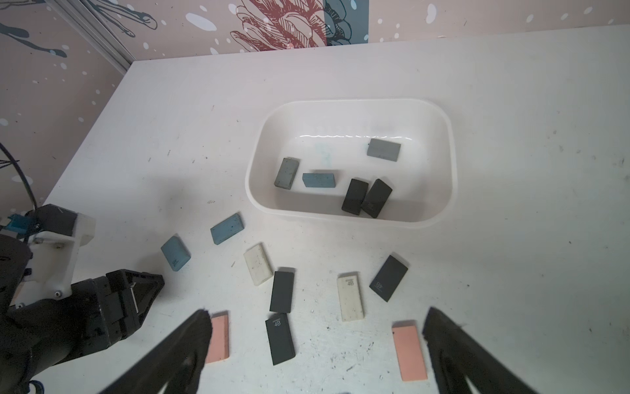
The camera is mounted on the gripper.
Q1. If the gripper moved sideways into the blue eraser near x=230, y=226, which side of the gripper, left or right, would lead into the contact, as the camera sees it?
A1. left

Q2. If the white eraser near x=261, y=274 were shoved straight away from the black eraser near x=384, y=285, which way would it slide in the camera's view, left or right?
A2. left

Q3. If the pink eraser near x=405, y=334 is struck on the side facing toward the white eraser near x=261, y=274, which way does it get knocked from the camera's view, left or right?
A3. right

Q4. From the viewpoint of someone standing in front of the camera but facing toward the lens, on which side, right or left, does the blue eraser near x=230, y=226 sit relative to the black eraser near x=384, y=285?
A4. right

